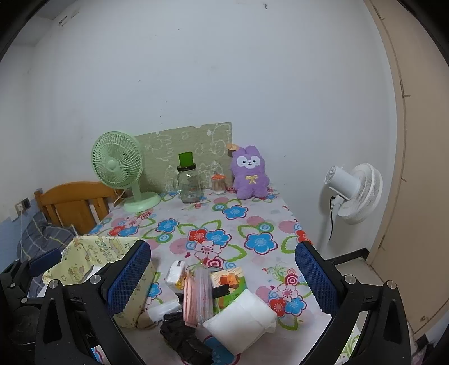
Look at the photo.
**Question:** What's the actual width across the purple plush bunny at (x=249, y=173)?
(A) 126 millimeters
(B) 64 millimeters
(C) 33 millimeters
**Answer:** A

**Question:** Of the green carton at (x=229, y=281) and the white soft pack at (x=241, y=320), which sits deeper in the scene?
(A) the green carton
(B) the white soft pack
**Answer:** A

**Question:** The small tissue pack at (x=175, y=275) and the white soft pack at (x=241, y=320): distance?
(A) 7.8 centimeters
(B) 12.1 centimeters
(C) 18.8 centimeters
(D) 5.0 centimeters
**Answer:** B

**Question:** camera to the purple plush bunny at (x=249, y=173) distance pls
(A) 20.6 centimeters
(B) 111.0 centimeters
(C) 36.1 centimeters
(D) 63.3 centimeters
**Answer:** D

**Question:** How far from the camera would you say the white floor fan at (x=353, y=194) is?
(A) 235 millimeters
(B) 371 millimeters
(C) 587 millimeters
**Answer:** C

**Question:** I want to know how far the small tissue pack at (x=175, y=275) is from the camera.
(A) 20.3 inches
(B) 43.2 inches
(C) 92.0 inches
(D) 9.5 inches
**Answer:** D

